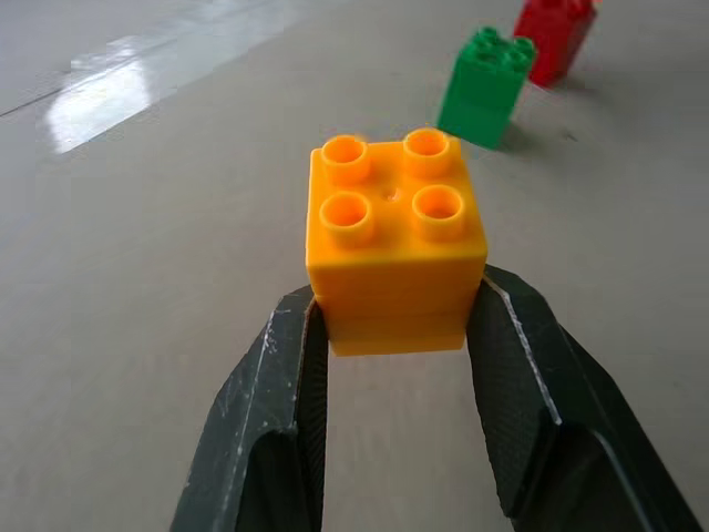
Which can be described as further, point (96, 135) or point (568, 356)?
point (96, 135)

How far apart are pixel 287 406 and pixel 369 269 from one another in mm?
29

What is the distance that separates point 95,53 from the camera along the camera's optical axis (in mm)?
231

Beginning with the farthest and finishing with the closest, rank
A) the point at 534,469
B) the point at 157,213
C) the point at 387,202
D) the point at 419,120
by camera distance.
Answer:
1. the point at 419,120
2. the point at 157,213
3. the point at 387,202
4. the point at 534,469

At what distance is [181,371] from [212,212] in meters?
0.064

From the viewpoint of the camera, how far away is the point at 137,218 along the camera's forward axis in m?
0.159

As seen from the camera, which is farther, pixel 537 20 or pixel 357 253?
pixel 537 20

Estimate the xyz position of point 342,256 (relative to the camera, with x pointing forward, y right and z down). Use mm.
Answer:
(80, -2, -2)

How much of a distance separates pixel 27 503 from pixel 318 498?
0.269ft

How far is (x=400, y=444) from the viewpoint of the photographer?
0.350 feet

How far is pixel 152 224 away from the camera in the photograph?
0.517 ft

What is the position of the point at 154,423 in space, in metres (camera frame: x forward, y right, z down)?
(0.115, -0.053, 0.042)

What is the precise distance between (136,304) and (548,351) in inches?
4.78

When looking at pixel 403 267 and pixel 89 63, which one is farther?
pixel 89 63

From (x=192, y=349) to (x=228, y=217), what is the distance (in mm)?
54

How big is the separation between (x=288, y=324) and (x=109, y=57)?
22.7cm

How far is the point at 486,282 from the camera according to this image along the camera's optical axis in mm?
86

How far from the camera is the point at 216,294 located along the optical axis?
141mm

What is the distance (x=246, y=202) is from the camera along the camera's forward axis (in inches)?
6.59

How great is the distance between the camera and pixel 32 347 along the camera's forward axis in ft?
0.416

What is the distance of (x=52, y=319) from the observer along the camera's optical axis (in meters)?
0.132

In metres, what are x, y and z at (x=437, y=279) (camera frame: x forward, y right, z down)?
(0.083, 0.016, 0.002)

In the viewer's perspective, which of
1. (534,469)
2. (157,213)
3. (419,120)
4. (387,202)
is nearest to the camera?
(534,469)
